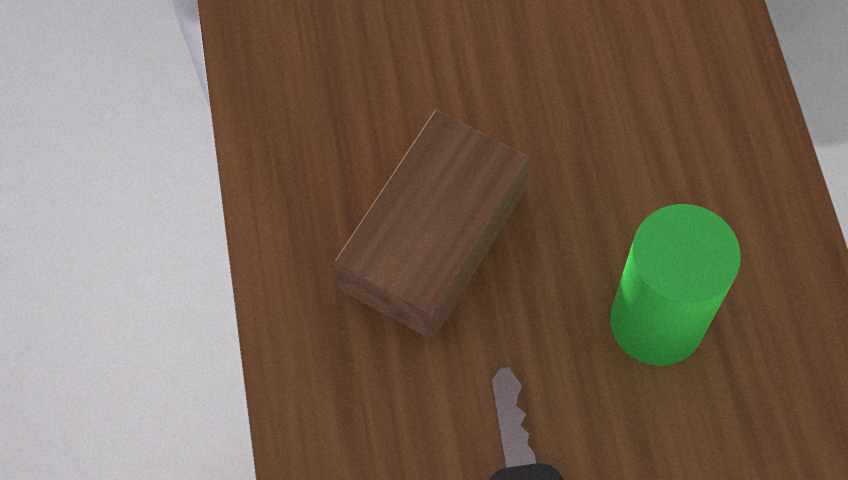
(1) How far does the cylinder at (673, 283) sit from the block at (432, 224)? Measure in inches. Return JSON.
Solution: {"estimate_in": 2.9}
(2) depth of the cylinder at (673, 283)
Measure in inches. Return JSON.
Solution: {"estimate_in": 12.6}
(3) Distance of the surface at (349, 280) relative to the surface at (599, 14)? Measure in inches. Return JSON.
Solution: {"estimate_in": 4.9}
